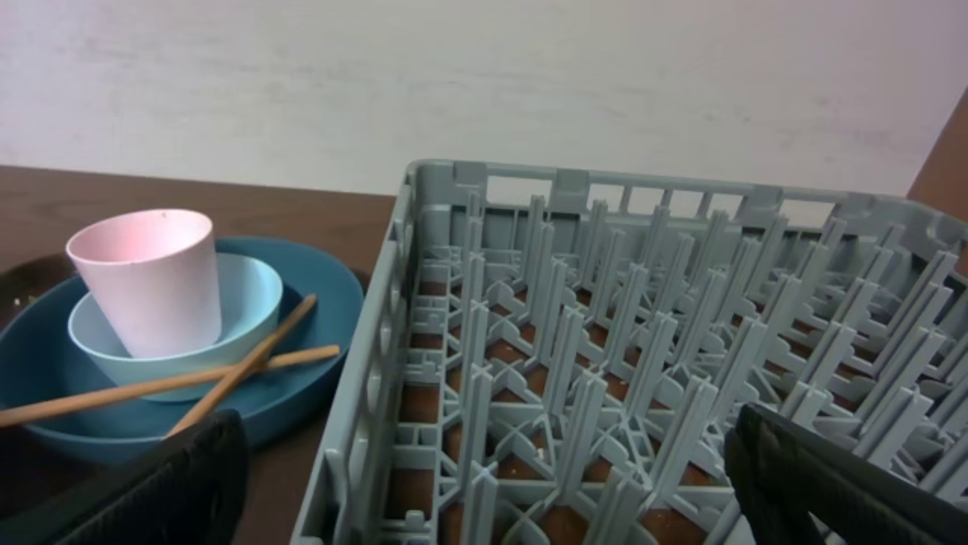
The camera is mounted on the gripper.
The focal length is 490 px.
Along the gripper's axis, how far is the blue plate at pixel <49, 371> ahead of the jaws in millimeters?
The gripper's remaining advance to be level with the blue plate at pixel <49, 371> is 160 millimeters.

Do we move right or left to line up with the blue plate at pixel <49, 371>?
Horizontally, the blue plate at pixel <49, 371> is offset from the gripper to the left.

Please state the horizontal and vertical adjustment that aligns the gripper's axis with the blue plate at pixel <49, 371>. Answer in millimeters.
The alignment correction needed for the blue plate at pixel <49, 371> in the gripper frame is 253 millimeters left and 101 millimeters down.

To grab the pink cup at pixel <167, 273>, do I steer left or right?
In the photo, the pink cup at pixel <167, 273> is found to the left of the gripper.

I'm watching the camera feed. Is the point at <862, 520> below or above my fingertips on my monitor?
The point at <862, 520> appears below the fingertips in the shot.

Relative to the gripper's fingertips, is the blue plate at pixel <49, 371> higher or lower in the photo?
The blue plate at pixel <49, 371> is higher in the photo.

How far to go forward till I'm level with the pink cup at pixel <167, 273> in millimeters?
The gripper's remaining advance to be level with the pink cup at pixel <167, 273> is 183 millimeters.

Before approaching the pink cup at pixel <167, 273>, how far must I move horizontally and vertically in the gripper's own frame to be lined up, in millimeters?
To center the pink cup at pixel <167, 273> on the tool axis, the gripper moves 182 millimeters left and 48 millimeters down.

